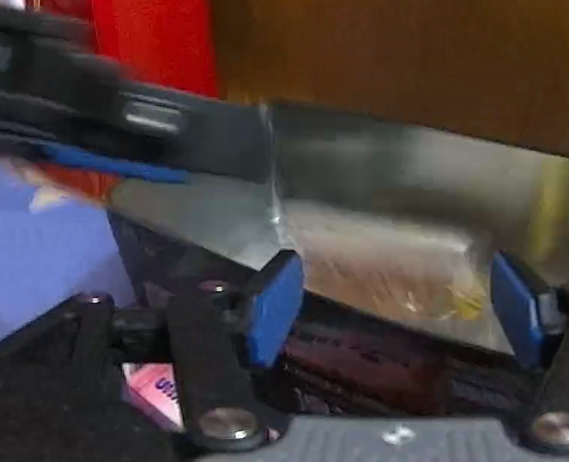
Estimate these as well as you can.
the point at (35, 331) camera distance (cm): 8
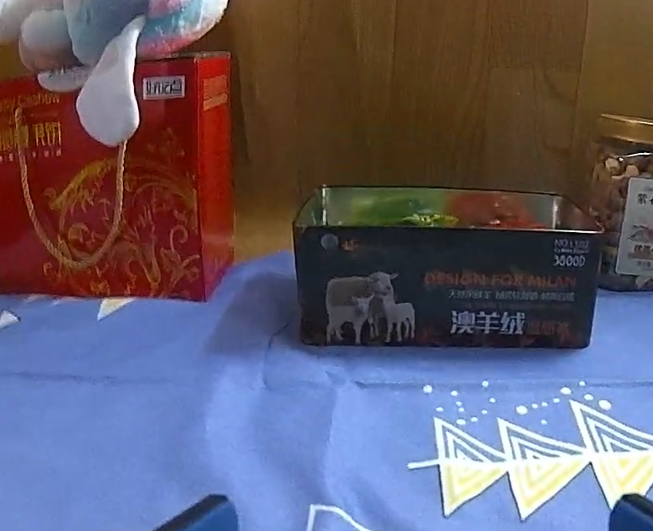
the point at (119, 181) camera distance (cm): 44
